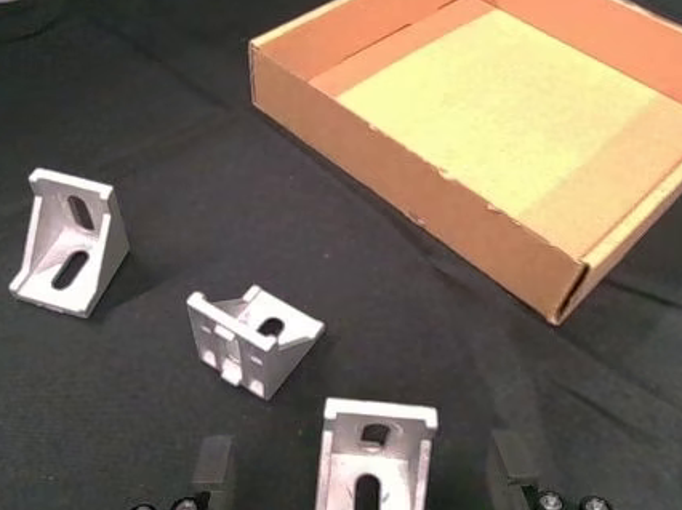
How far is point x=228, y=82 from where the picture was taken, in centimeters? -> 36.0 centimeters
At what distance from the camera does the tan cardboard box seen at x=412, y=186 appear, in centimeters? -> 29.0 centimeters
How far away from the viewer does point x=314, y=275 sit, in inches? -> 11.0 inches
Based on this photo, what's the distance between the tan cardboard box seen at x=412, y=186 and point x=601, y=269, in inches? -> 3.4 inches
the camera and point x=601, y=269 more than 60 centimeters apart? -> No
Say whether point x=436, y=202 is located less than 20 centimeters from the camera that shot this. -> No
